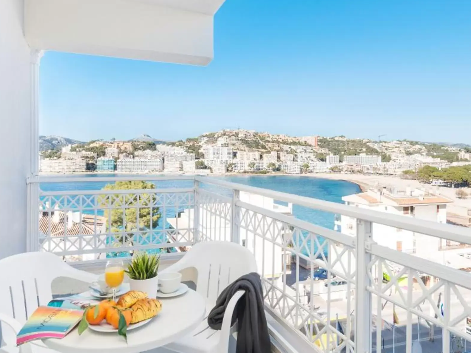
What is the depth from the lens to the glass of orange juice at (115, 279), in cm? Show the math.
Edges: (117, 261), (111, 298)
Real size across the line of sight: about 17.1 cm
Size in pixels = sqrt((117 - 111)^2 + (298 - 261)^2) = 37 px
Focal length: about 360 px
Depth = focal length * real size / size in pixels = 360 * 17.1 / 37 = 166.4 cm
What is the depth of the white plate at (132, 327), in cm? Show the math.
Edges: (88, 326), (149, 322)
Real size across the line of sight: about 22.9 cm
Size in pixels = sqrt((149 - 88)^2 + (326 - 322)^2) = 61 px
Depth = focal length * real size / size in pixels = 360 * 22.9 / 61 = 135.1 cm
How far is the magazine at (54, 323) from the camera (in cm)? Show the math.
Edges: (21, 328), (81, 318)
Real size across the line of sight: about 23.7 cm
Size in pixels = sqrt((81 - 21)^2 + (328 - 318)^2) = 61 px
Depth = focal length * real size / size in pixels = 360 * 23.7 / 61 = 139.9 cm
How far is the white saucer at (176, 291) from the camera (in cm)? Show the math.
Edges: (156, 297), (188, 287)
Real size across the line of sight: about 16.0 cm
Size in pixels = sqrt((188 - 156)^2 + (297 - 287)^2) = 34 px
Depth = focal length * real size / size in pixels = 360 * 16.0 / 34 = 169.4 cm
